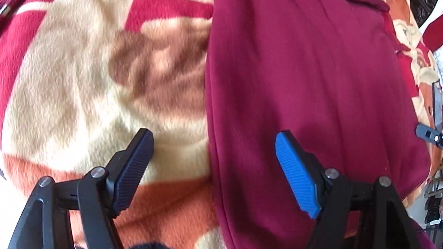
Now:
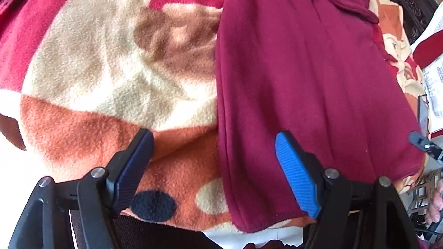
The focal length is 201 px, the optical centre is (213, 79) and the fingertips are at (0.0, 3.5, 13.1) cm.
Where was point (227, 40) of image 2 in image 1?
[218, 58]
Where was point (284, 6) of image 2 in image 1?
[285, 4]
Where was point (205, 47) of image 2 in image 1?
[193, 74]
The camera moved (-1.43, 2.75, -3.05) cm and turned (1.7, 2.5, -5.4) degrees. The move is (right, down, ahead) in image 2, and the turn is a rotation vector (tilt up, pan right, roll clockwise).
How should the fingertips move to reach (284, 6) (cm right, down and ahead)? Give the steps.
Match in image 1: (285, 4)
Lens distortion: too large to triangulate
Estimated depth ≈ 23.7 cm
Right of the camera ≈ 9.3 cm
Down from the camera ≈ -9.5 cm
Offset = (right, down, depth) - fingertips = (9.3, -9.5, 23.7) - (0.0, 3.5, 13.1) = (9.3, -13.0, 10.6) cm
Is that point where the fingertips would close? no
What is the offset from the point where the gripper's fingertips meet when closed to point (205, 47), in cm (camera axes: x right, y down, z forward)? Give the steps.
Match in image 1: (193, 74)
Lens distortion: small
Without the rotation = (193, 74) rotated by (-1.7, -2.5, 5.4) degrees = (184, 78)
Disparity in y = 78 - 47 = 31 px
Pixels from centre = 78 - 79 = -1 px
Depth = (focal length · move down - pixels from centre · move ahead) / disparity = (201 · 2.75 - (-1) · (-3.05)) / 31 = (552.75 - 3.05) / 31 = 549.7 / 31 = 17.7 cm
Right of the camera = (x - centre x) · depth / focal length = (205 - 213) · 17.7 / 201 = -0.7 cm
Down from the camera = (y - centre y) · depth / focal length = (47 - 79) · 17.7 / 201 = -2.8 cm
Offset = (right, down, depth) - fingertips = (-0.7, -2.8, 17.7) - (0.0, 3.5, 13.1) = (-0.7, -6.3, 4.6) cm
Is that point where the fingertips would close? no
